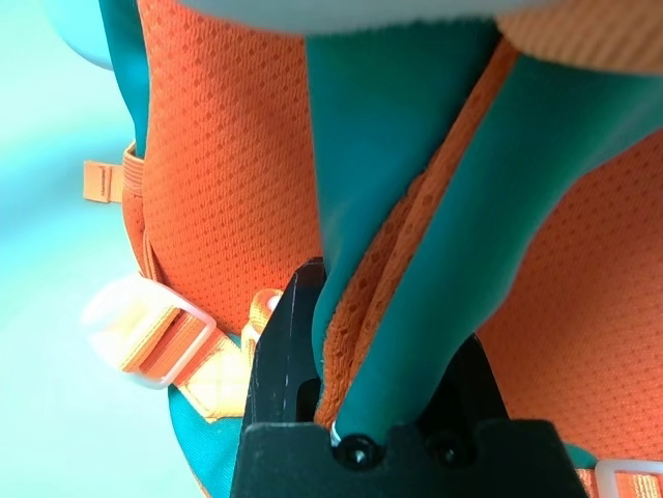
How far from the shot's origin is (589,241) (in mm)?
93

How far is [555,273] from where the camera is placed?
97 mm

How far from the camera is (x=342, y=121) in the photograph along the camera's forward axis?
0.065 m

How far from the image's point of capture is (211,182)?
0.117 meters

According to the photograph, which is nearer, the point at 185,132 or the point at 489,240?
the point at 489,240

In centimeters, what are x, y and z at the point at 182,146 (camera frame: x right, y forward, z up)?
(-4.0, 11.5, 2.9)

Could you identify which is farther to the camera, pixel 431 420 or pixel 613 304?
pixel 613 304

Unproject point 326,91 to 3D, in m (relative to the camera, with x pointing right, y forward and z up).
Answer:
(0.000, 0.065, 0.025)

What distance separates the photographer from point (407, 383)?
0.216 feet

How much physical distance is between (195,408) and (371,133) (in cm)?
10.3

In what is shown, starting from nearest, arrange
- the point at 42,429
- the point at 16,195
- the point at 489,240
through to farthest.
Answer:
the point at 489,240 < the point at 42,429 < the point at 16,195

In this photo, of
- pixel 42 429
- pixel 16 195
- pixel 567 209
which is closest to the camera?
pixel 567 209

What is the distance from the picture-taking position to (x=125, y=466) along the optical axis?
0.161 meters

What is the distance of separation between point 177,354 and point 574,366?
0.114 m

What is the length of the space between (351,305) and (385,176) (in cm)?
2.2

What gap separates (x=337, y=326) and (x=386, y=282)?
0.013 meters

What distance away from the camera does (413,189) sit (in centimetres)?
6.1

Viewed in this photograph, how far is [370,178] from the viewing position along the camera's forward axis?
6.5cm

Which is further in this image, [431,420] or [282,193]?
[282,193]

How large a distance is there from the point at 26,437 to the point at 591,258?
215mm

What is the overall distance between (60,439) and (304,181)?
0.154 metres

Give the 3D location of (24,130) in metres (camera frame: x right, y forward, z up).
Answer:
(-0.257, 0.345, 0.101)

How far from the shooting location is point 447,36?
53 mm
